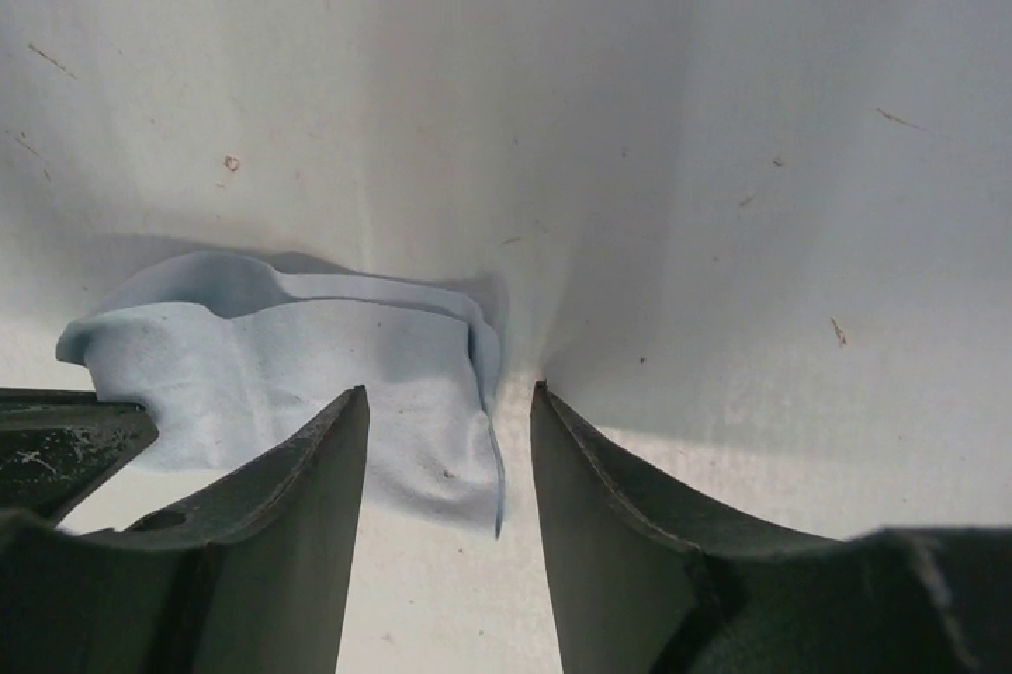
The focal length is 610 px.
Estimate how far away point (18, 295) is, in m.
0.20
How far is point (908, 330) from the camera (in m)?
0.12
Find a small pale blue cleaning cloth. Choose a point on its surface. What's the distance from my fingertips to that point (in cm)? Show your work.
Where the fingertips would meet: pixel (448, 406), depth ≈ 14.9 cm
Small pale blue cleaning cloth: pixel (228, 343), depth ≈ 16.5 cm
Forward = object depth - fingertip depth = 16.5 - 14.9 = 1.6 cm
Right of the fingertips ≈ -6.0 cm
Down from the fingertips ≈ -1.5 cm
Distance = √(forward² + right² + down²) = √(1.6² + (-6.0)² + (-1.5)²) = 6.4 cm
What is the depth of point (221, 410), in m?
0.18
